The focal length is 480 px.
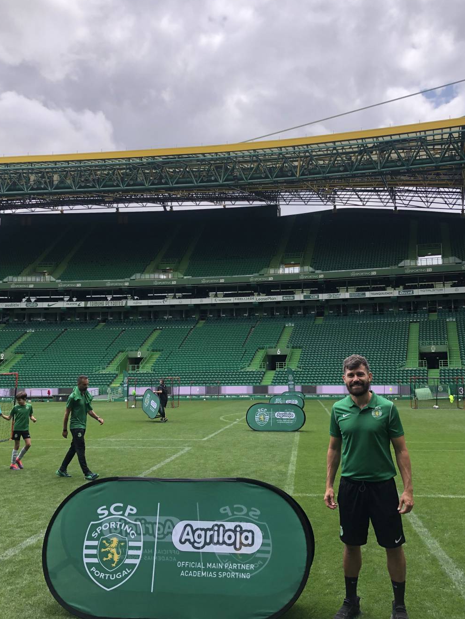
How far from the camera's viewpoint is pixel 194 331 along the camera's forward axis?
45938 millimetres

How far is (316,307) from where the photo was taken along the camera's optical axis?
1884 inches

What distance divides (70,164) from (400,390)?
95.8 feet

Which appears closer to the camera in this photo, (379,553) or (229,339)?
(379,553)

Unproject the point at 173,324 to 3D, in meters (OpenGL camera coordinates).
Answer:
(-5.90, -1.48, -48.23)

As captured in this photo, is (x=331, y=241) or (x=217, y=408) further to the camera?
(x=331, y=241)

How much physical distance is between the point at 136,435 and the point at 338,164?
86.5 ft

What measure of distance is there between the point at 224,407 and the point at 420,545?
2276 centimetres

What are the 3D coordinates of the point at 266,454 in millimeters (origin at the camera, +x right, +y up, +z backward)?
(861, -3611, -12123)

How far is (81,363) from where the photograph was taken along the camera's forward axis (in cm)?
4174

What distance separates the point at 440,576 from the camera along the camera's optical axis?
495 cm

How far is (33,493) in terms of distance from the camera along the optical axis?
864cm

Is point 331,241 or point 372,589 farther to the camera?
point 331,241

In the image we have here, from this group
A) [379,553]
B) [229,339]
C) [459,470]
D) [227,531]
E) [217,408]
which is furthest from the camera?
[229,339]

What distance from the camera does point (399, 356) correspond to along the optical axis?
3689 centimetres

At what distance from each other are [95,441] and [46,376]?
26.6 m

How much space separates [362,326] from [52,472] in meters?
35.4

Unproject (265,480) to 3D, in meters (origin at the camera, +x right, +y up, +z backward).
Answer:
(0.62, -3.20, -9.11)

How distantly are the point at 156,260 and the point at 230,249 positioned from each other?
26.3 feet

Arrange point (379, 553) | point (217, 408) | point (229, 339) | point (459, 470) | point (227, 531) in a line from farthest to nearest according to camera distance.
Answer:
1. point (229, 339)
2. point (217, 408)
3. point (459, 470)
4. point (379, 553)
5. point (227, 531)

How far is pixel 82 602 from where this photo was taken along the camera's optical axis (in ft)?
14.1

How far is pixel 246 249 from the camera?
168 feet

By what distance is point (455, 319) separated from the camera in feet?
135
